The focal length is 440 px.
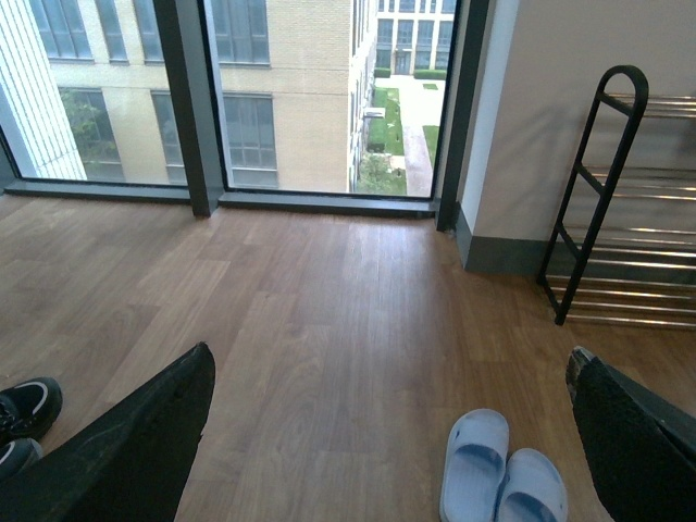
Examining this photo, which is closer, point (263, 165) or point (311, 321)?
point (311, 321)

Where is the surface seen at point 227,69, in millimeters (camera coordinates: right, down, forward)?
(-369, -608, 1330)

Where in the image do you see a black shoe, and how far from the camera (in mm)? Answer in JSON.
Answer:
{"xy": [24, 408], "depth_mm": 664}

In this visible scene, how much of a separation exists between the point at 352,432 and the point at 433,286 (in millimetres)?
435

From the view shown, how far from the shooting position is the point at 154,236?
1.20 meters

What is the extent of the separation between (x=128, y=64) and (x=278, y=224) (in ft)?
2.31

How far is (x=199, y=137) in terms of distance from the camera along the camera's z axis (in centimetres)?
123.7

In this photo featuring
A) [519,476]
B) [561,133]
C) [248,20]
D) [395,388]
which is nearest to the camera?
[519,476]

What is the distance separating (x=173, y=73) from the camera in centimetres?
114.6

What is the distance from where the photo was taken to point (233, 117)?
1416 mm

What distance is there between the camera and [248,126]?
4.683 feet

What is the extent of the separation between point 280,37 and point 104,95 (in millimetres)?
622

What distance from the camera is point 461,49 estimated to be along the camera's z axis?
1.03 meters

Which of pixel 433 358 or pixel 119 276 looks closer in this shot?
pixel 433 358

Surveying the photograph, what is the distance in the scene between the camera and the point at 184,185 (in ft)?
5.01

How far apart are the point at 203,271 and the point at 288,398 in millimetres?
459

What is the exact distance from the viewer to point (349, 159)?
1.45 meters

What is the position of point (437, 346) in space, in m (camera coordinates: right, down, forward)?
(0.173, 0.154, 0.832)
